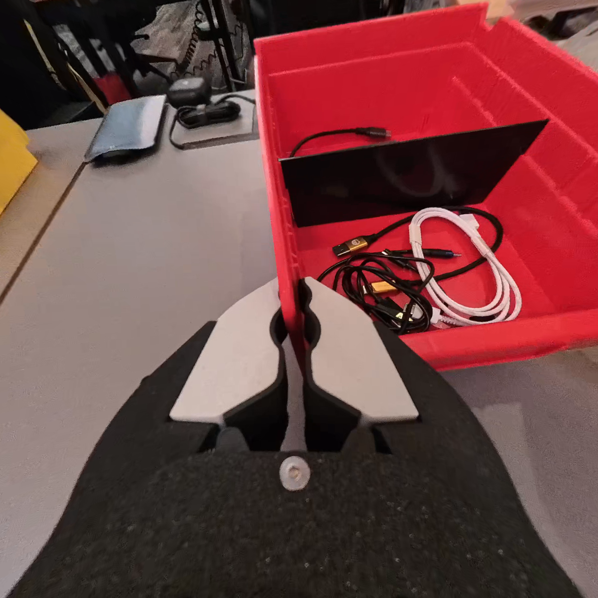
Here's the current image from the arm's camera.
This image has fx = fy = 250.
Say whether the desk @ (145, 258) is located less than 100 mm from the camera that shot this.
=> Nope.
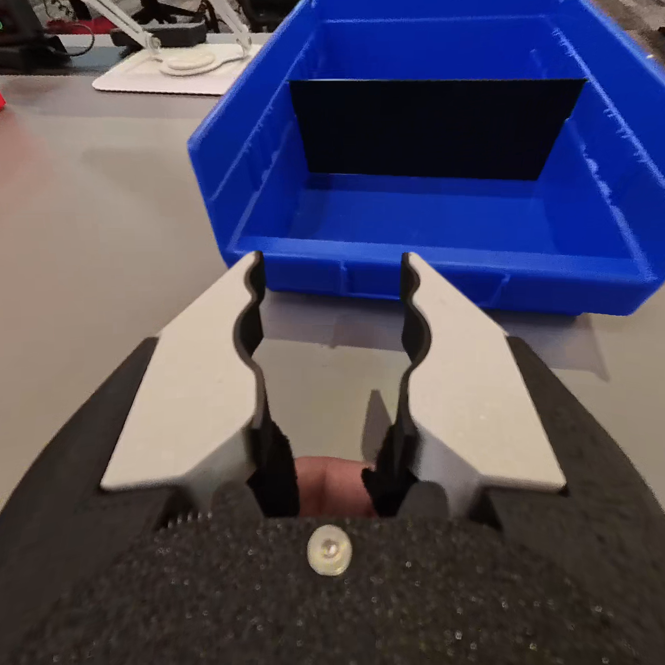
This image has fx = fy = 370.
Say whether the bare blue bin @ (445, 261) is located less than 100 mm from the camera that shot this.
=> Nope.
